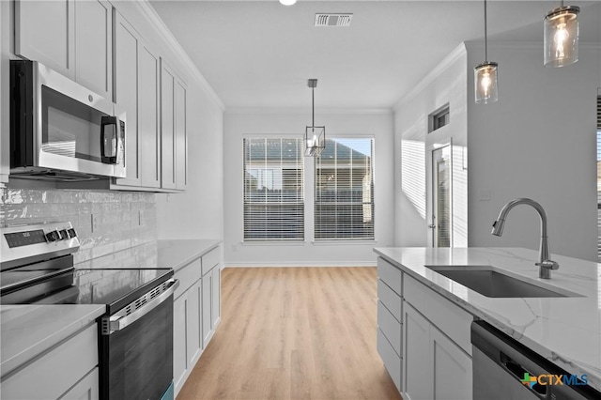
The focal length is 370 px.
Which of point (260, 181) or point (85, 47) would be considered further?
point (260, 181)

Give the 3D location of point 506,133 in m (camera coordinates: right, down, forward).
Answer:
(2.27, -0.73, 4.11)

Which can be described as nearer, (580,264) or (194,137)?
(580,264)

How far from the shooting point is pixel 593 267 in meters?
1.92

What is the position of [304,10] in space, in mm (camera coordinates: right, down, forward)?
(37, -1653, 3258)

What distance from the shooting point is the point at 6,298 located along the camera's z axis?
1427 millimetres

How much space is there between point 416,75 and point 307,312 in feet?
11.3

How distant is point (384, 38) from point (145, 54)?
2.43 metres

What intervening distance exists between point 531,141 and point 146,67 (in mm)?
3939

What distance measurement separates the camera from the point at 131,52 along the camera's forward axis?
235 cm

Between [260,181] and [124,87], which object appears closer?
[124,87]

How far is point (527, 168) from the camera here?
4.12 meters

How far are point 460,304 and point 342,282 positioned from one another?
4.40 m

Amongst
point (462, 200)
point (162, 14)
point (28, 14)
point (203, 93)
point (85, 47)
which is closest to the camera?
point (28, 14)

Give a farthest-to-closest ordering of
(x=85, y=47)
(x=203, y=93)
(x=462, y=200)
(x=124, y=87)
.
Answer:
(x=203, y=93) → (x=462, y=200) → (x=124, y=87) → (x=85, y=47)

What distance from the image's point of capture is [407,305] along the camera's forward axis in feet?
6.72

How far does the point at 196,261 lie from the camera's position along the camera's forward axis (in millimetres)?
2672

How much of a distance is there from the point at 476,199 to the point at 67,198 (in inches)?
151

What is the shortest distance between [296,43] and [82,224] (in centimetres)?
278

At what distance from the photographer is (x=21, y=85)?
4.49 ft

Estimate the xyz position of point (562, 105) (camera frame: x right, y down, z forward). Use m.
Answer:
(2.90, -1.04, 4.11)

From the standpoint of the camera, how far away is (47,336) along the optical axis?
3.32 ft

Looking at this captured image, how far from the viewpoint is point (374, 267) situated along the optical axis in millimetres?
6891
